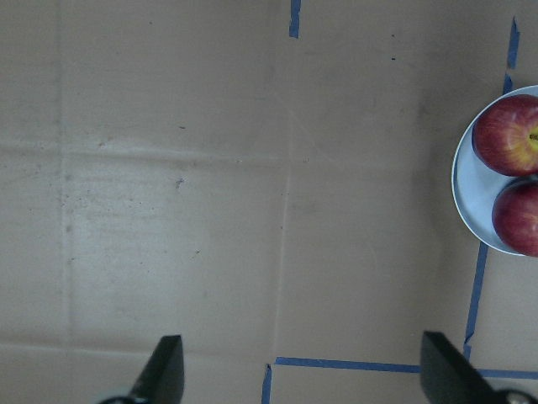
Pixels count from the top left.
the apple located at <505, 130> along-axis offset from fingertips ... 211 mm.
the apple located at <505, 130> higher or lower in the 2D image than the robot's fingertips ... Higher.
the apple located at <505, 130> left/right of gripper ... Right.
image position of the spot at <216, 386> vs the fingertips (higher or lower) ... Lower.
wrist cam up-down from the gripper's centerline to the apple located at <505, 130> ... Up by 103 mm.
